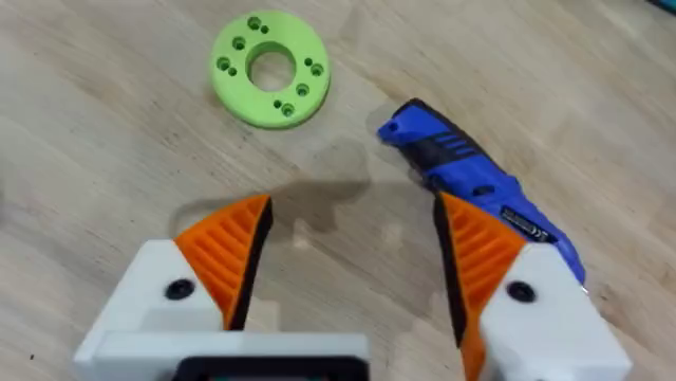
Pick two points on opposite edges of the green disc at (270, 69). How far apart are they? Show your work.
Physical size ≈ 8.8 cm
Endpoints: (210, 69), (330, 69)
Size in pixels = 330 - 210 = 120 px
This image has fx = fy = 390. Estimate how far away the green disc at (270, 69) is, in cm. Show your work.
Depth = focal length * physical size / size in pixels = 390 * 8.8 / 120 = 28.6 cm
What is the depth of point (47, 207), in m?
0.284
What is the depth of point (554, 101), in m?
0.342
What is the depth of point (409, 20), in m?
0.326
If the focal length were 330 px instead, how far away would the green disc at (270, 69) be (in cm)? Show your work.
Depth = focal length * physical size / size in pixels = 330 * 8.8 / 120 = 24.2 cm
